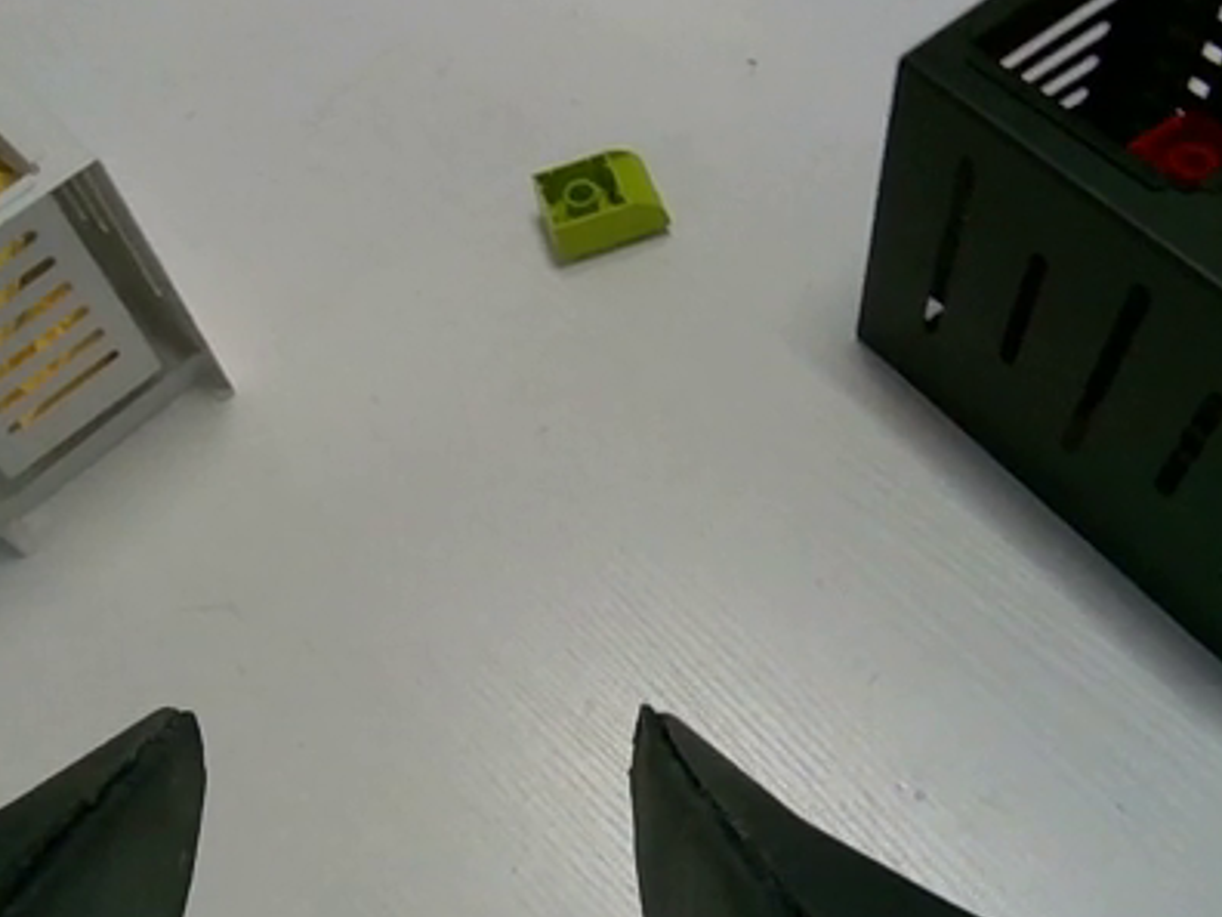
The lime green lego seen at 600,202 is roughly 4.5 centimeters across.
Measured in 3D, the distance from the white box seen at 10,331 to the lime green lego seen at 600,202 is 23.5 centimeters.
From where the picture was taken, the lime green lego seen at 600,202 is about 49.0 centimeters away.
